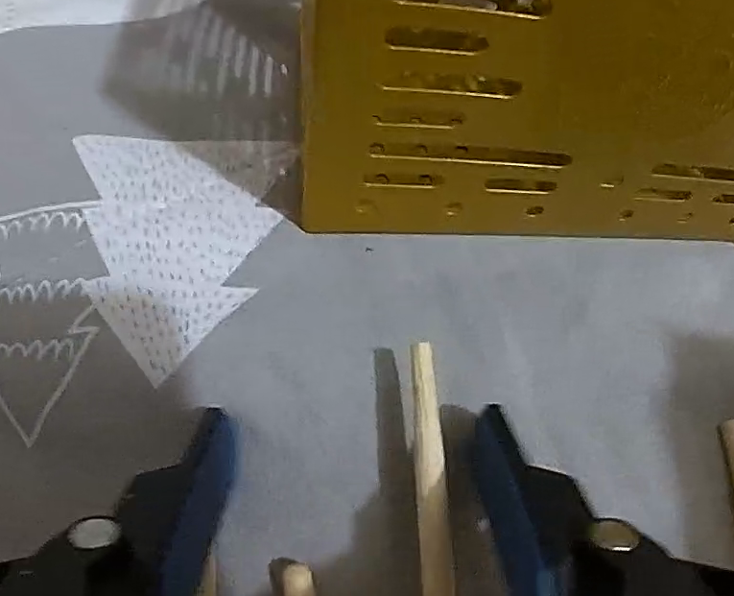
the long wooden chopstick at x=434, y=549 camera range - 10.9 cm
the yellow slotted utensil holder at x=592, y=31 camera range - 10.0 cm
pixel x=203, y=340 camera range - 13.4 cm
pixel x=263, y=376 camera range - 13.2 cm
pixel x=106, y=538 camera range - 7.2 cm
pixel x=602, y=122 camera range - 12.3 cm
